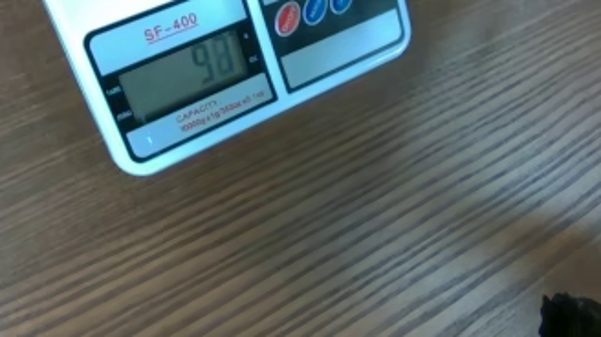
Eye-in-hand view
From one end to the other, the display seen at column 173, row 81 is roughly 5.0 cm.
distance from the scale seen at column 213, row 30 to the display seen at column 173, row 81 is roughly 2.7 cm
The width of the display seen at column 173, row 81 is 2.1 cm.
